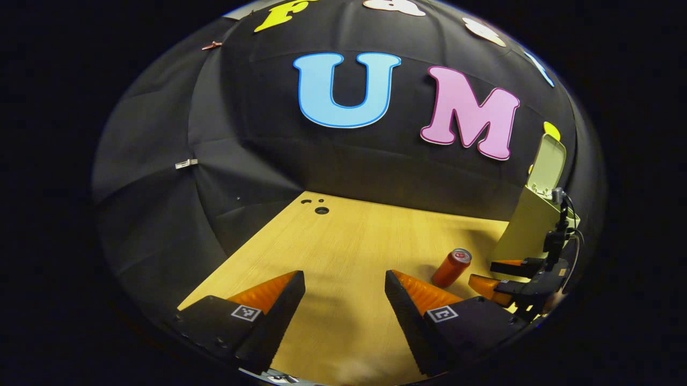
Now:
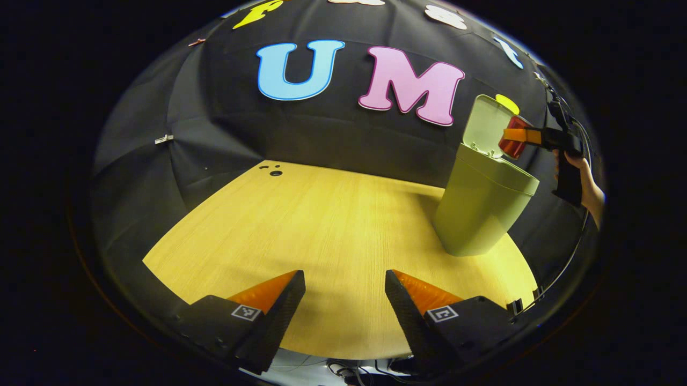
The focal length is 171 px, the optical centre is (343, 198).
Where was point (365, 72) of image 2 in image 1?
[426, 97]
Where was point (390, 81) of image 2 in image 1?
[454, 111]
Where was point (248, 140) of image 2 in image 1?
[286, 168]
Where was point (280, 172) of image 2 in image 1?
[326, 209]
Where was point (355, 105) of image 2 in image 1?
[416, 137]
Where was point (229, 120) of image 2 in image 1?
[264, 144]
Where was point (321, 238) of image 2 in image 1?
hidden
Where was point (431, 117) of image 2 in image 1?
[491, 151]
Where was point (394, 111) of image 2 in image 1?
[456, 146]
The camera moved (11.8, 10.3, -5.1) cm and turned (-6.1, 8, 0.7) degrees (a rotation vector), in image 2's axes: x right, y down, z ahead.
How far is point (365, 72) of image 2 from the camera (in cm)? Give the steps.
Same point in image 1: (426, 97)
Lens distortion: too large to triangulate
Depth: about 43.5 cm
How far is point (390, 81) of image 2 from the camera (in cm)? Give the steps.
Same point in image 1: (454, 111)
Lens distortion: too large to triangulate
Depth: about 44.1 cm
